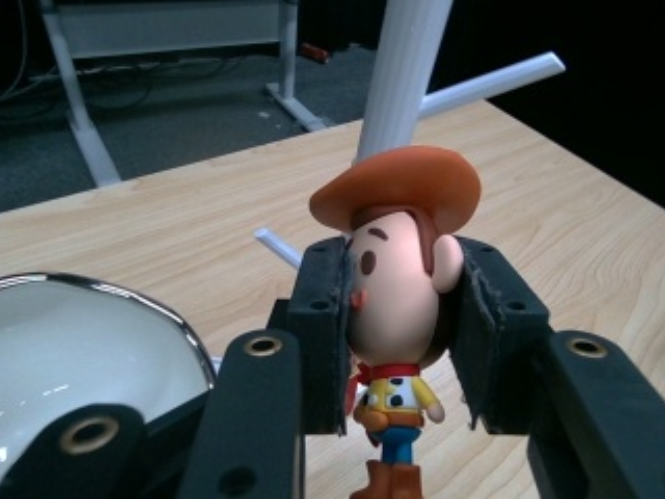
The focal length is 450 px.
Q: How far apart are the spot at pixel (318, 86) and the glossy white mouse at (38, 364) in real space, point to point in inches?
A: 80.5 in
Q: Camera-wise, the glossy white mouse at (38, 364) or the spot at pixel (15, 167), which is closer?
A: the glossy white mouse at (38, 364)
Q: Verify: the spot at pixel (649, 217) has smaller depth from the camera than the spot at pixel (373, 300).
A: nope
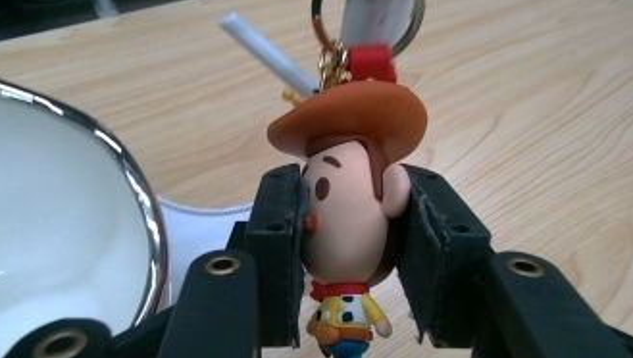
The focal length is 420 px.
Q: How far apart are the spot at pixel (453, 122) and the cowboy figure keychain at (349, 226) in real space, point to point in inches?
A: 8.5 in
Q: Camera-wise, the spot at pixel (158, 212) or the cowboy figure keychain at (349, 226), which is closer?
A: the cowboy figure keychain at (349, 226)
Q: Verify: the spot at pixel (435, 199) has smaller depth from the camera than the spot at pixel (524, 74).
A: yep
